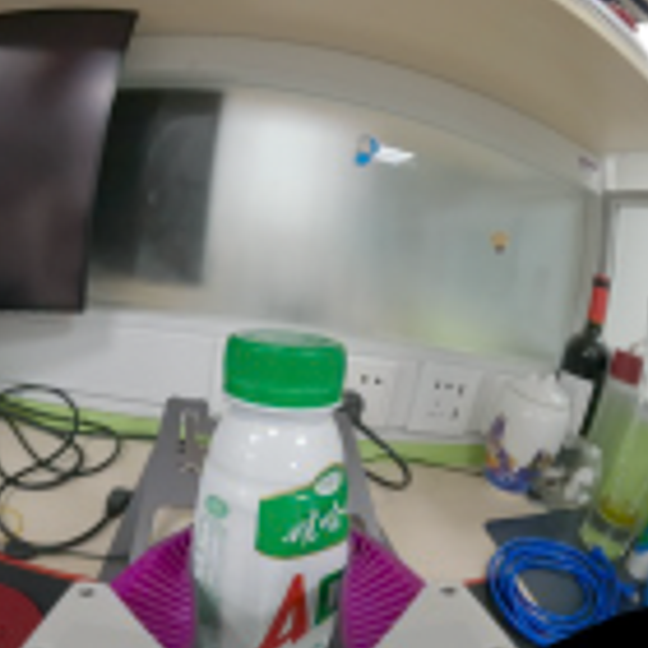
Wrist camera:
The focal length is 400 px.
Please determine how far apart the capped plastic bottle at (275, 534) and the surface at (201, 187) are. Use cm. 37.7 centimeters.
How far off is the capped plastic bottle at (275, 534) from whoever took this picture? Use cm. 9.1 centimeters.
Order the surface at (381, 90) and the surface at (48, 243) by distance to the camera: which is closest? The surface at (48, 243).
Where along the depth axis is the cluttered white worktop at (90, 497), counting from the camera? Use cm. 30.0 centimeters.
Need the closer of the surface at (76, 442) and the surface at (455, 312) to the camera. The surface at (76, 442).
Work out how far the surface at (330, 275) is from the camera's viewpoint. Use cm. 44.1 centimeters.
is the camera less than 55 centimeters away from the surface at (386, 516) Yes.
